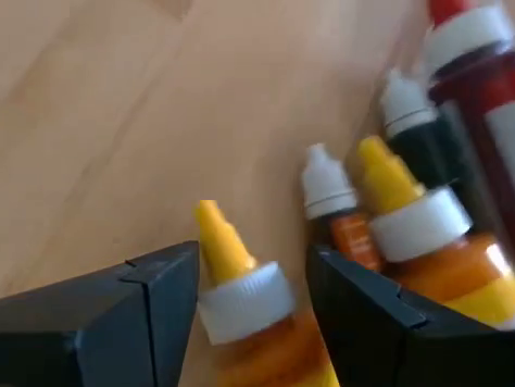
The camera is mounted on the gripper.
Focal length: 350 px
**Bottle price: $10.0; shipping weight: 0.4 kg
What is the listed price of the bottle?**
$10.0

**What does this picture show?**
A blurry close-up of several bottles with pointed tips lying on a wooden surface, with dark gripper fingers around one of them.

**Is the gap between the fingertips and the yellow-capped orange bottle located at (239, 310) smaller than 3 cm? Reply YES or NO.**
YES

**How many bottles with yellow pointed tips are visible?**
Two

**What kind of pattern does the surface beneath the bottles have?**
Wood grain

